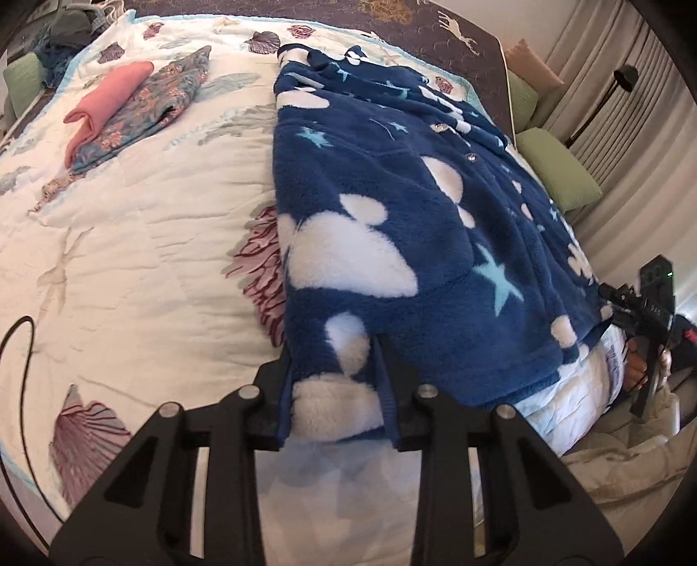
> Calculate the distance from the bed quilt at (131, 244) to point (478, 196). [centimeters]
25.2 cm
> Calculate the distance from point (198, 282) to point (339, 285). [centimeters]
7.0 cm
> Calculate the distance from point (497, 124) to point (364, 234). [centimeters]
121.3 cm
